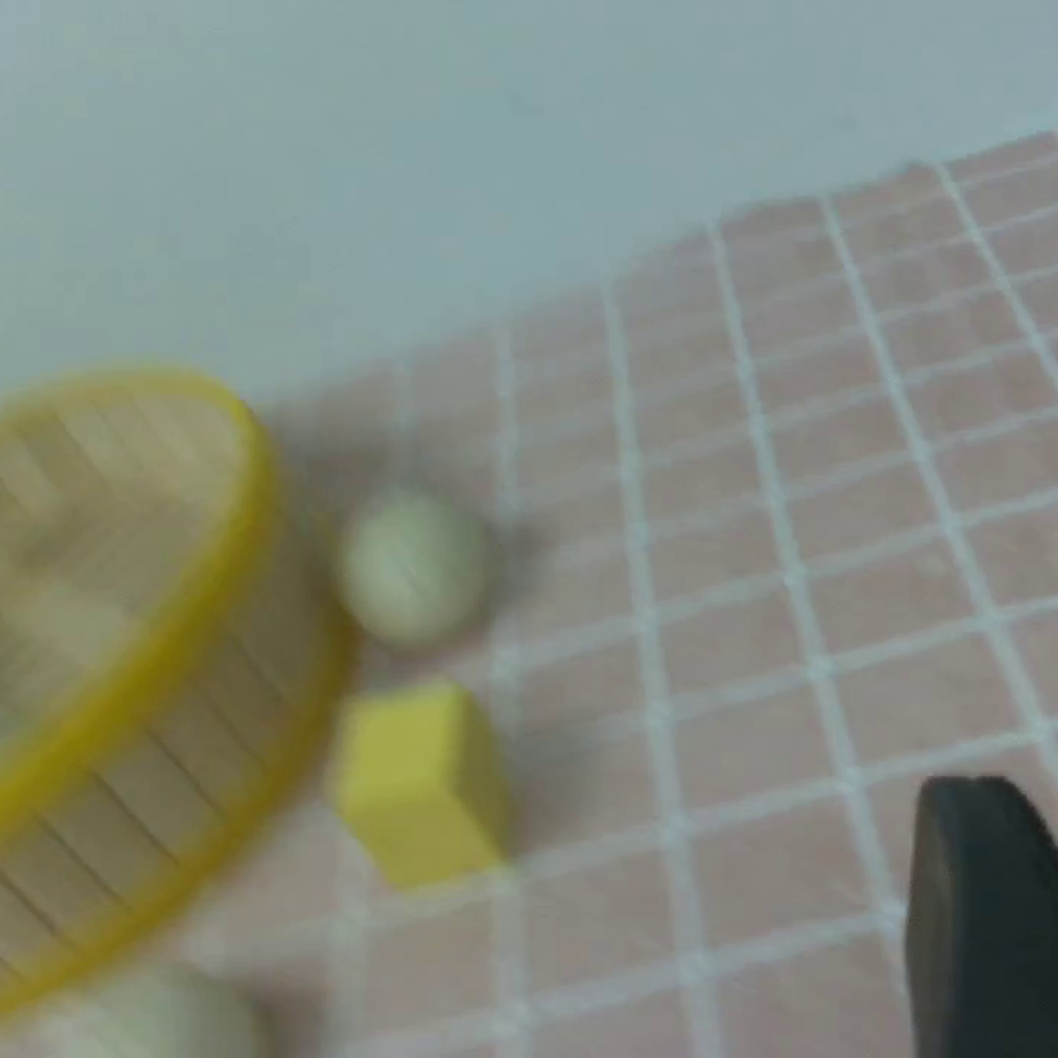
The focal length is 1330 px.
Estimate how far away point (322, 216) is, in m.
0.557
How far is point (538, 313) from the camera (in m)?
0.598
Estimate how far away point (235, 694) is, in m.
0.379
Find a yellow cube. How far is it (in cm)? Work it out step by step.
Location: (422, 795)
Edges: (395, 693), (442, 880)
Apparent span = √((442 - 395)² + (880 - 693)²) = 193 px
Real span ≈ 5.2 cm
Distance from the camera = focal length × real span / apparent span = 1330 × 5.2 / 193 = 35.8 cm
